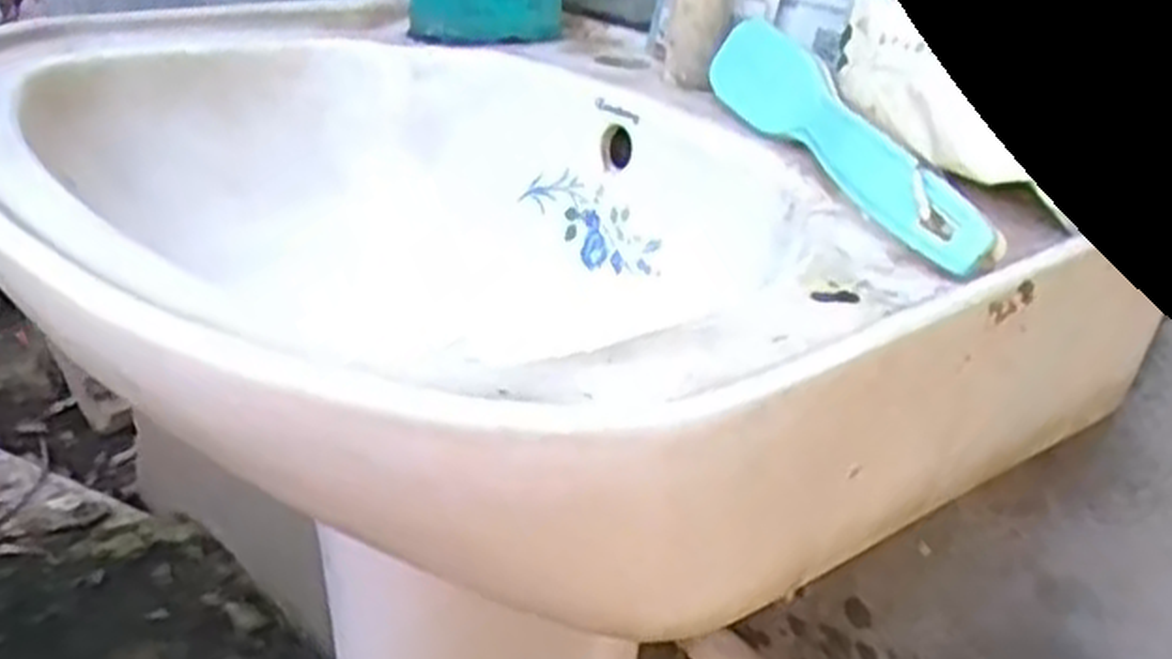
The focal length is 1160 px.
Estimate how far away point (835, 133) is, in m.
0.425
